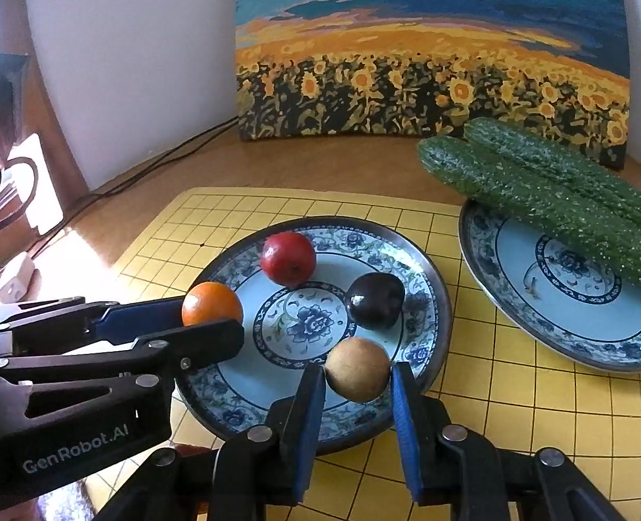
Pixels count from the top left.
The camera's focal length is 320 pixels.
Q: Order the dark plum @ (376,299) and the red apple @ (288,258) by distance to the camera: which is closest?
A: Looks like the dark plum.
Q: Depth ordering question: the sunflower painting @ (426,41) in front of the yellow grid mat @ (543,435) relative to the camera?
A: No.
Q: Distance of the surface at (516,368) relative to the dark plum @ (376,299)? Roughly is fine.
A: ~8 cm
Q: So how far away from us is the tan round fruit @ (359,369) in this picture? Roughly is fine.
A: The tan round fruit @ (359,369) sits about 11 cm away.
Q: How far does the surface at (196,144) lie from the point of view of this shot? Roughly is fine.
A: 44 cm or so.
